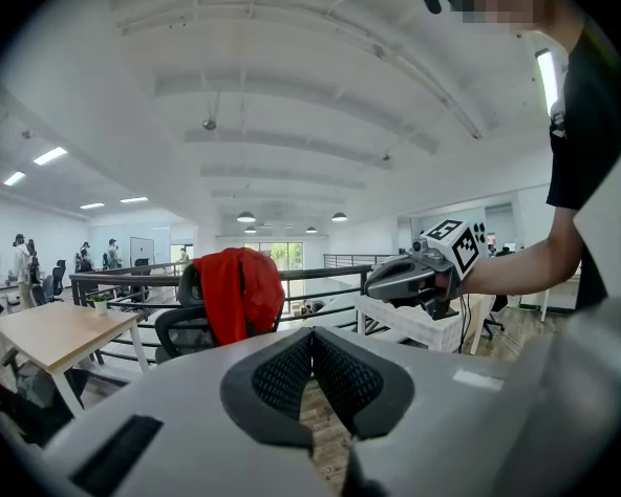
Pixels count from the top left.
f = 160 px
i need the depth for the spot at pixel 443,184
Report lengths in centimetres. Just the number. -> 341
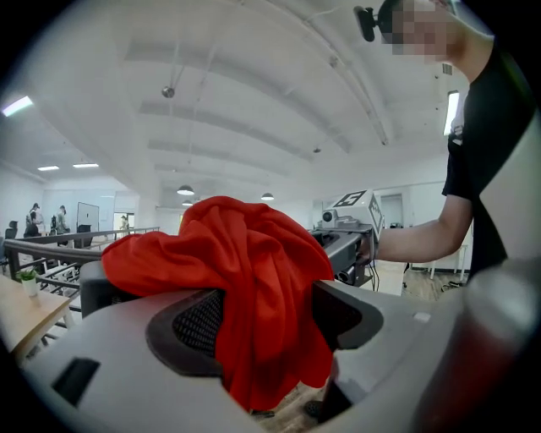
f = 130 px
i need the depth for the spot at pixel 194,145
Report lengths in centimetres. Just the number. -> 342
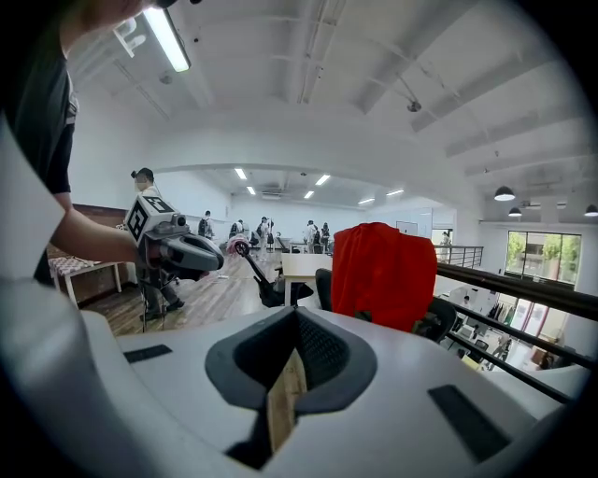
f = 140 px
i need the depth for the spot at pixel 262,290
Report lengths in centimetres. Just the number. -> 159
